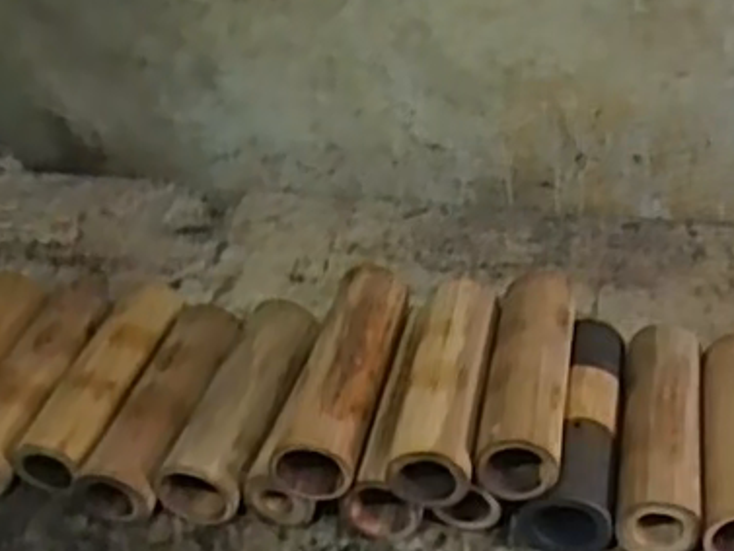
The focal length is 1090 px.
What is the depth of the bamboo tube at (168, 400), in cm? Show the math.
Endpoints: (209, 305), (103, 518)
Real size: about 16.8 cm
Size in the image = sqrt((209 - 103)^2 + (518 - 305)^2) = 238 px
Depth = focal length * real size / size in the image = 1090 * 16.8 / 238 = 76.9 cm
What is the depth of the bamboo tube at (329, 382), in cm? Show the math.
Endpoints: (375, 264), (299, 497)
Real size: about 16.2 cm
Size in the image = sqrt((375 - 299)^2 + (497 - 264)^2) = 245 px
Depth = focal length * real size / size in the image = 1090 * 16.2 / 245 = 72.1 cm
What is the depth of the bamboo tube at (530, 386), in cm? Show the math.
Endpoints: (536, 272), (513, 501)
Real size: about 15.0 cm
Size in the image = sqrt((536 - 513)^2 + (501 - 272)^2) = 230 px
Depth = focal length * real size / size in the image = 1090 * 15.0 / 230 = 71.1 cm
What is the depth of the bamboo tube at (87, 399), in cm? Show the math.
Endpoints: (163, 285), (29, 483)
Real size: about 17.3 cm
Size in the image = sqrt((163 - 29)^2 + (483 - 285)^2) = 239 px
Depth = focal length * real size / size in the image = 1090 * 17.3 / 239 = 78.9 cm
